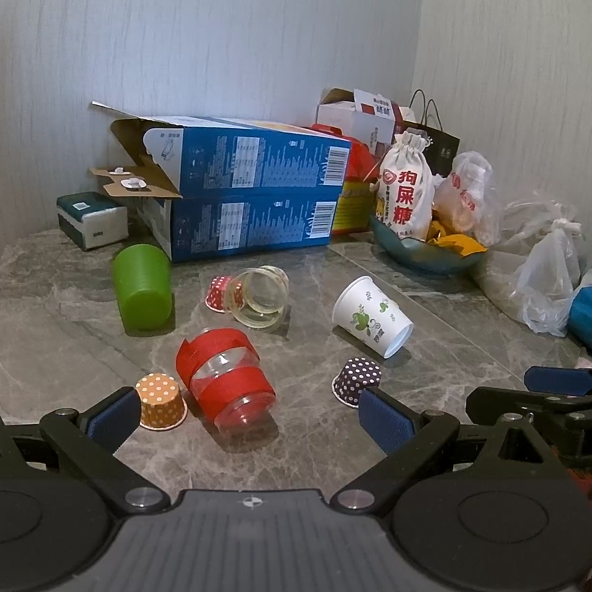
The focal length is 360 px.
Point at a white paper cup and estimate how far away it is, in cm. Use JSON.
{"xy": [365, 311], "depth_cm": 38.2}
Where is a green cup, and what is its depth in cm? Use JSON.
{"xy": [140, 268], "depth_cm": 38.4}
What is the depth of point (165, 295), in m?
0.378
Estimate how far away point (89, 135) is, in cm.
57.0
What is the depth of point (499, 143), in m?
0.730
